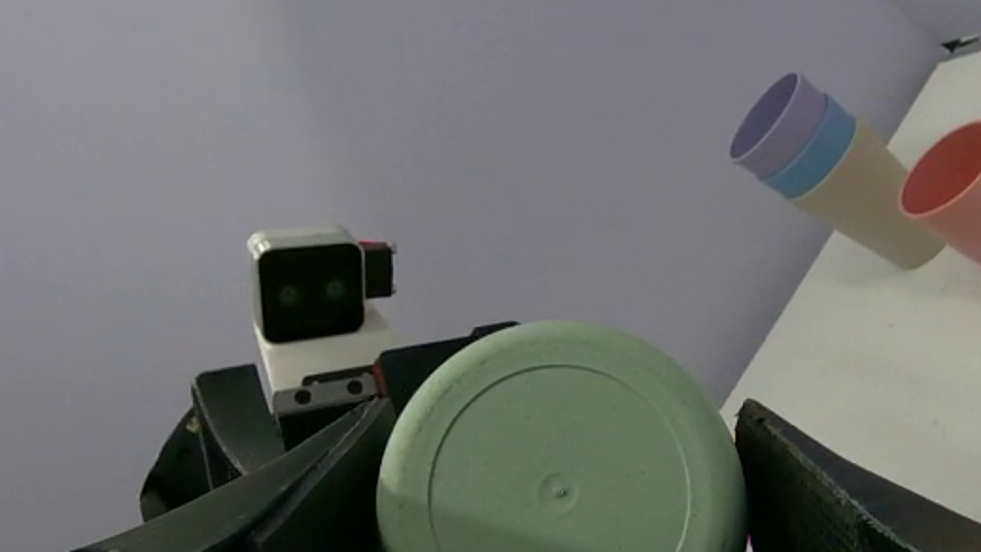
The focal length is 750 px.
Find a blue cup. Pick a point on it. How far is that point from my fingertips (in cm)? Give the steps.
Where the fingertips would meet: pixel (563, 405), depth: about 14.9 cm
Blue cup: pixel (830, 142), depth: about 57.3 cm
Ahead = object depth - fingertip depth = 57.3 - 14.9 = 42.4 cm
Right of the fingertips: about 20.2 cm
Down from the fingertips: about -15.2 cm
Total distance = sqrt(ahead^2 + right^2 + down^2) = sqrt(42.4^2 + 20.2^2 + (-15.2)^2) = 49.4 cm
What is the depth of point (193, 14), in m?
0.678
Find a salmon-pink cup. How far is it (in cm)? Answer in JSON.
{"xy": [974, 189], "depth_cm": 46.2}
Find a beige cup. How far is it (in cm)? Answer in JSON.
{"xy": [855, 199], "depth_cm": 59.3}
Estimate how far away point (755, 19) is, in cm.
79.3
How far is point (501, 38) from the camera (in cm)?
74.0
